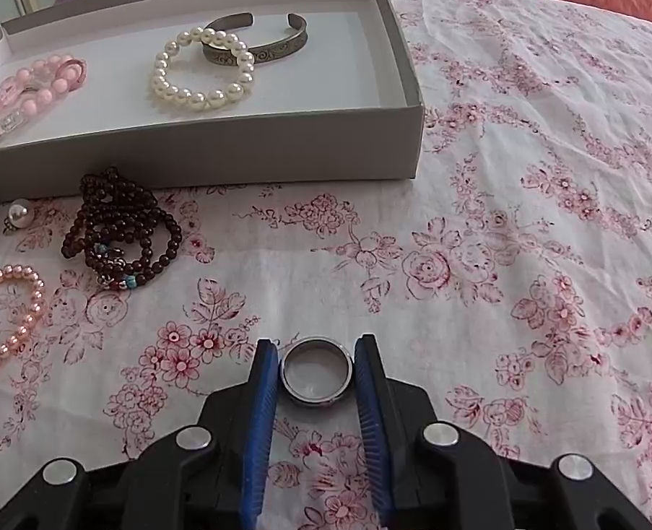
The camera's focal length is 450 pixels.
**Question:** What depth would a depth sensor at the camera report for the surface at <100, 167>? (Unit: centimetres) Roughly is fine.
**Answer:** 16 cm

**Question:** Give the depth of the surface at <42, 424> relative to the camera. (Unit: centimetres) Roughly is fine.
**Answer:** 12 cm

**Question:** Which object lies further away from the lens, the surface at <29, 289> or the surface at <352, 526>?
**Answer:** the surface at <29, 289>

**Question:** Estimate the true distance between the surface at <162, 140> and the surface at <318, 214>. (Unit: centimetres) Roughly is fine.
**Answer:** 6 cm

